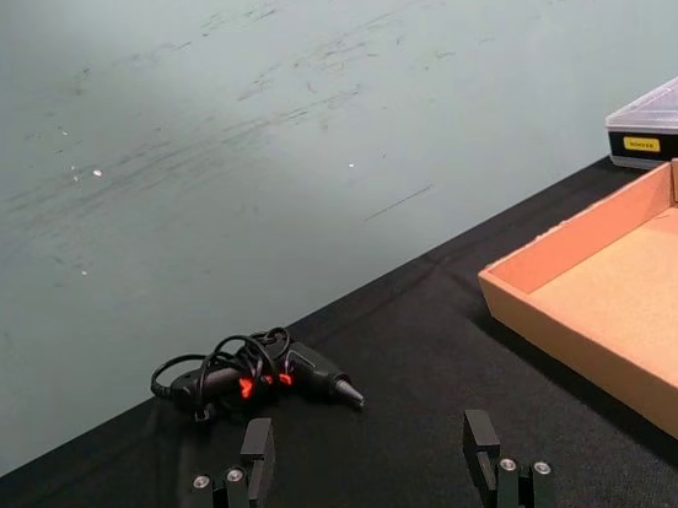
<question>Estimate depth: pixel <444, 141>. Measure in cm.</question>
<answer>about 74.8 centimetres</answer>
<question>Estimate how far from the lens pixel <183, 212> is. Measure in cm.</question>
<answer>about 67.4 centimetres</answer>
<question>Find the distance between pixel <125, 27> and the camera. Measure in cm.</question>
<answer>about 58.4 centimetres</answer>
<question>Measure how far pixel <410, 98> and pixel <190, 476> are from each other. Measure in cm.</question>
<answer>about 57.5 centimetres</answer>
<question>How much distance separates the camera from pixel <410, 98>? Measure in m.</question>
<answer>about 0.711 metres</answer>
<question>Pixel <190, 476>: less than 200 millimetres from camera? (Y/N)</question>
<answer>N</answer>
